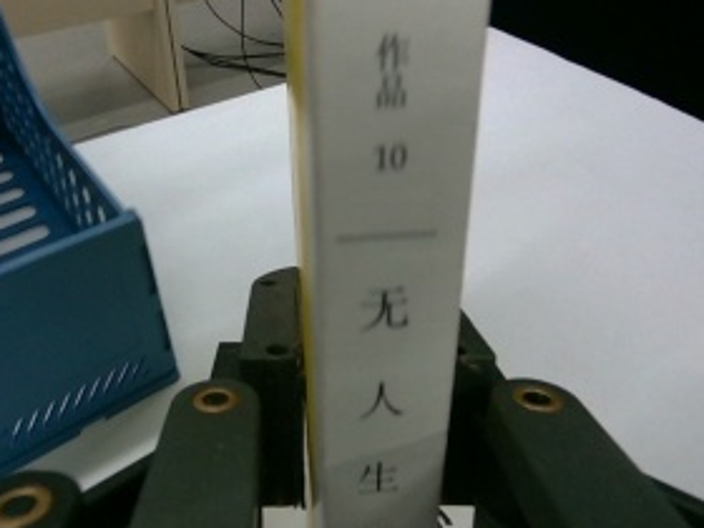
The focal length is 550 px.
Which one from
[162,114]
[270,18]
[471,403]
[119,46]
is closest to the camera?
[471,403]

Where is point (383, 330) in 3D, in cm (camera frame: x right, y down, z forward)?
(0.3, 0.7, 5.9)

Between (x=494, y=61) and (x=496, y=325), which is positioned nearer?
(x=496, y=325)

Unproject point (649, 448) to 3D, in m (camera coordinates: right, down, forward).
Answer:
(0.127, 0.079, 0.244)

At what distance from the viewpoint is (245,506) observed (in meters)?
0.05

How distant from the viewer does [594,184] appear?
38.8cm

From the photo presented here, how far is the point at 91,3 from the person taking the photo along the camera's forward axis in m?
1.39

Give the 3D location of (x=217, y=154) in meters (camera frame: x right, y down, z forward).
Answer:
(-0.096, -0.077, 0.381)

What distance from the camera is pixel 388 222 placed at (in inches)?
2.16

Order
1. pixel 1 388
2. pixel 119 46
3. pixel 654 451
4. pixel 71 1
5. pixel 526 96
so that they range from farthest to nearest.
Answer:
pixel 119 46 → pixel 71 1 → pixel 526 96 → pixel 654 451 → pixel 1 388

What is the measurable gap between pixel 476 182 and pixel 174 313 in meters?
0.22

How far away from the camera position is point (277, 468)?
0.260 ft

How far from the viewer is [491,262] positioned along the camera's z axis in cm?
32.2

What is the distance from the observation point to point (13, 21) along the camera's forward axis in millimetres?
1316

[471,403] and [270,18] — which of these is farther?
[270,18]

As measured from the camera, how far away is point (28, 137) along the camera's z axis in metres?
0.29

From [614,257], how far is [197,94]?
1704 mm

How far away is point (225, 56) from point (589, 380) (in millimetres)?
1961

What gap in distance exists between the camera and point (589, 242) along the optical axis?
34.3cm

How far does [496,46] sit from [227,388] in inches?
22.13

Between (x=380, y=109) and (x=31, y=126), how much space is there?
289 millimetres

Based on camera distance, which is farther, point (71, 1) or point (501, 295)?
point (71, 1)

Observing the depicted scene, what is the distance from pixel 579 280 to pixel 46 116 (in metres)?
0.29
